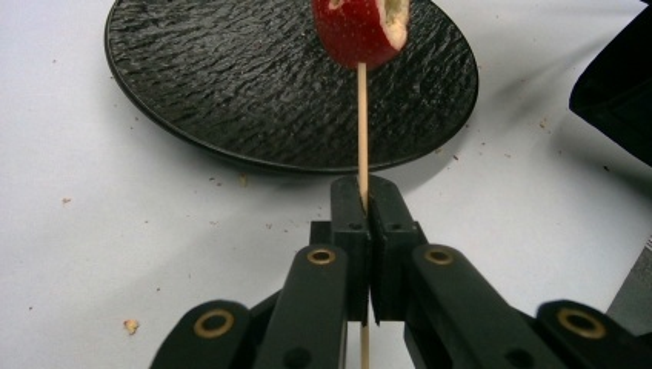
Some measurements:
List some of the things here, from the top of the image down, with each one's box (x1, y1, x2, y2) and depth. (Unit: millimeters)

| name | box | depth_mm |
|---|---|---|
| black plate | [105, 0, 478, 172] | 179 |
| red apple | [312, 0, 409, 69] | 103 |
| black object | [152, 177, 652, 369] | 64 |
| brown crumb | [123, 320, 140, 335] | 115 |

